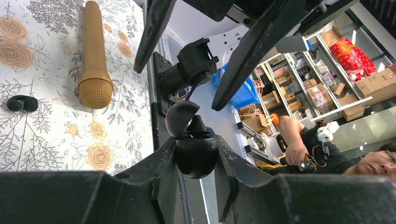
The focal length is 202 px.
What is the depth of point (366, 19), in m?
3.575
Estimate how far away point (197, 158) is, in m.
0.107
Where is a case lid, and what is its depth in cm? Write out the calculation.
Location: (182, 119)
Opposite edges: (168, 131), (189, 101)
Apparent size = √((189 - 168)² + (131 - 101)²) = 37 px
Real size ≈ 2.1 cm
Distance = focal length · real size / apparent size = 202 · 2.1 / 37 = 11.5 cm
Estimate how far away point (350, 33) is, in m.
3.704
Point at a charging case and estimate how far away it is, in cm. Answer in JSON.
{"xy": [196, 152], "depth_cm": 10.6}
